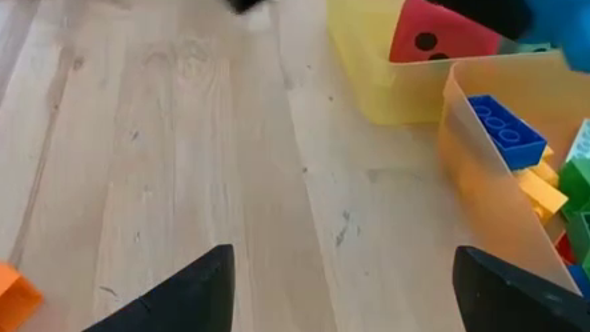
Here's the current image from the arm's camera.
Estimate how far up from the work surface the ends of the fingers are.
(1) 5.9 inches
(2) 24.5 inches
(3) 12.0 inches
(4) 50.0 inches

(1)

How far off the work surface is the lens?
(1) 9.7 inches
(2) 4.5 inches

(1)

